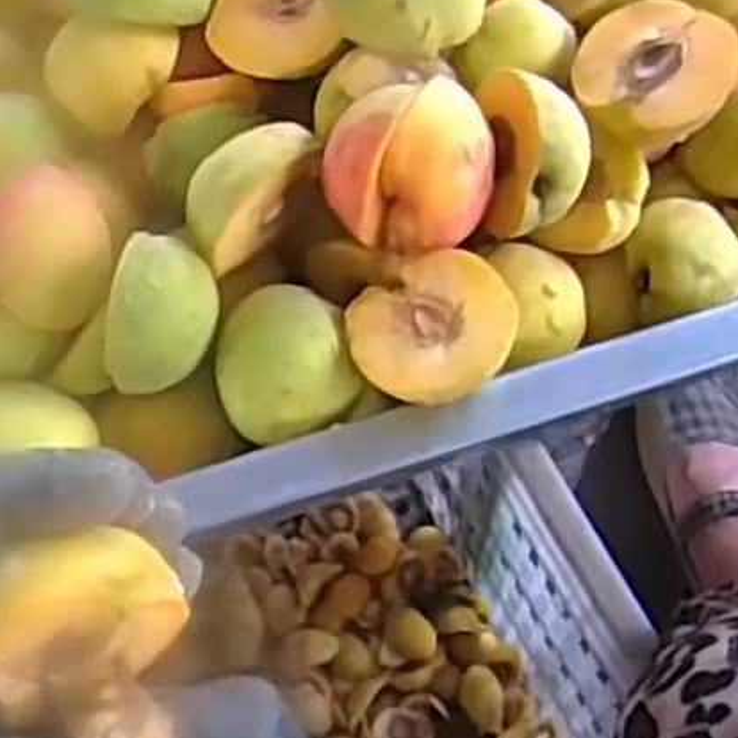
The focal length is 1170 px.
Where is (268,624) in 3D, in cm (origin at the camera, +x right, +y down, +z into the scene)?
(-6.9, 17.7, 82.5)

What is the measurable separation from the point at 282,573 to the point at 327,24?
0.48 m

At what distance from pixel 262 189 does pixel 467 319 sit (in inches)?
3.43

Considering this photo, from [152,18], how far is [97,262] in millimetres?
107

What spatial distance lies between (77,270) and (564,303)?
180mm

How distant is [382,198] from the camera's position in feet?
1.39

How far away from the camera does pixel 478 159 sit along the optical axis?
0.41 meters

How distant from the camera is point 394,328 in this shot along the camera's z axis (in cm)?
42.0

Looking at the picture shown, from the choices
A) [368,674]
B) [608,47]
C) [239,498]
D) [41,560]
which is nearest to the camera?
[41,560]

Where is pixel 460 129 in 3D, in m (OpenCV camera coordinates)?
(0.032, -0.085, 0.410)

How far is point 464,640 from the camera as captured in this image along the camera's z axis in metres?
0.83

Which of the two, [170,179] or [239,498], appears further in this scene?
[170,179]

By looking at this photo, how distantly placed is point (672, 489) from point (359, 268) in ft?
1.70

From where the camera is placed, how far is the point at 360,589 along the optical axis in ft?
2.74

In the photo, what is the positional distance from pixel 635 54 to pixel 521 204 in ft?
0.27

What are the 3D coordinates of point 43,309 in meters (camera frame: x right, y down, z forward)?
(-0.115, -0.021, 0.419)

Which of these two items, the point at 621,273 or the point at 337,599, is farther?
the point at 337,599

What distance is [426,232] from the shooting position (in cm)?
42.2

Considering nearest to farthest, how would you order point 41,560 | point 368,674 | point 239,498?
point 41,560 < point 239,498 < point 368,674

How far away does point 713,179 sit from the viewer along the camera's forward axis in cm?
49.0

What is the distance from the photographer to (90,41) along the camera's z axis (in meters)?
0.46

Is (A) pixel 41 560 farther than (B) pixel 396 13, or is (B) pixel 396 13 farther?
(B) pixel 396 13

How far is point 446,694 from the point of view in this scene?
800 mm
